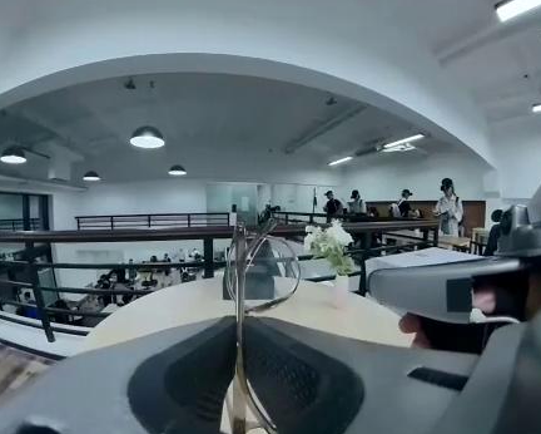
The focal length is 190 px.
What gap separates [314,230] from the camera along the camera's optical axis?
2.174ft

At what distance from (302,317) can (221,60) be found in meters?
1.449

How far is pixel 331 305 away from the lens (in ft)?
2.155

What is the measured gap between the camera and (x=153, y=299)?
0.592m

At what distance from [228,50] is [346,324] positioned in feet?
4.989

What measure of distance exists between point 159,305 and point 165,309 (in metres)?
0.040

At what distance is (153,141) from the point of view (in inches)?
85.42

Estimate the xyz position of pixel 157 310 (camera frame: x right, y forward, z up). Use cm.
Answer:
(-37.5, 52.5, -32.1)

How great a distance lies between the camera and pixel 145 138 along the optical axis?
205.7 centimetres

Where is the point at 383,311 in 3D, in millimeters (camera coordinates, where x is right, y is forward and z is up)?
(411, 597, -325)

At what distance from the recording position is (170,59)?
88.3 centimetres

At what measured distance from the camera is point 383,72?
1.472 meters

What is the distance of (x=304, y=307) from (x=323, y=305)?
0.074 m

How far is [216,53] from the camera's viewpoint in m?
0.933

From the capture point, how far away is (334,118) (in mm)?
4055

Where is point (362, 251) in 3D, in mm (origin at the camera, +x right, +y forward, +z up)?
(733, 1456, -265)
